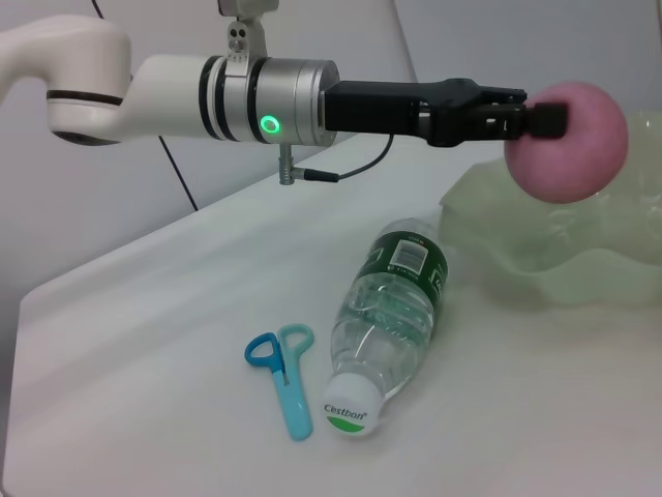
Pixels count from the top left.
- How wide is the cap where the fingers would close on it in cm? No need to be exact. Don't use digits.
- three centimetres
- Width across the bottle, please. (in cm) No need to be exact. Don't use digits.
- six centimetres
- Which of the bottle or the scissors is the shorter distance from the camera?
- the bottle
